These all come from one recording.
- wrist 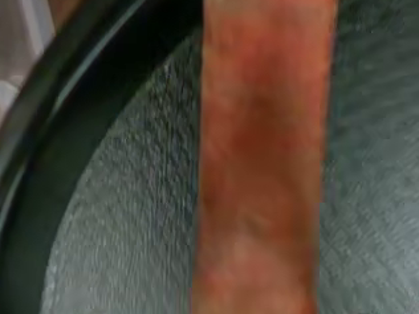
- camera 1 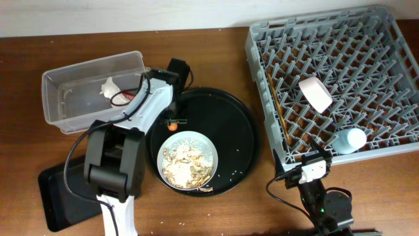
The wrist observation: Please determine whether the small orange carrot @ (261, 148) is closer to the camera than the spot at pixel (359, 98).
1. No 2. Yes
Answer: 2
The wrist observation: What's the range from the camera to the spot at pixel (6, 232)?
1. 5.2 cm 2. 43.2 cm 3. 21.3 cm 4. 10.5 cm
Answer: 4
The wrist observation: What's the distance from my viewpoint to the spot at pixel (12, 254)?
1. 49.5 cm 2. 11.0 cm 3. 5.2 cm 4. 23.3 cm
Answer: 2
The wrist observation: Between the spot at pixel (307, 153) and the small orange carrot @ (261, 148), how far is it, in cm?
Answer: 0.8 cm
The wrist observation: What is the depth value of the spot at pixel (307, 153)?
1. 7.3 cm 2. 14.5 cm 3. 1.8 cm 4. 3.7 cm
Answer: 1
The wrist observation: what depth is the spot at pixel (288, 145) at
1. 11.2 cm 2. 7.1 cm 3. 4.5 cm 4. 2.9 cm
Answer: 2
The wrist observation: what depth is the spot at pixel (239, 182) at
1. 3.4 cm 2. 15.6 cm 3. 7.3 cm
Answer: 3
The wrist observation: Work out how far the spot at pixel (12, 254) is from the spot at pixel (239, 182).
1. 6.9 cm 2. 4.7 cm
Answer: 1
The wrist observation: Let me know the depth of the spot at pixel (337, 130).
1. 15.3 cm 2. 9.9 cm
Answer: 2
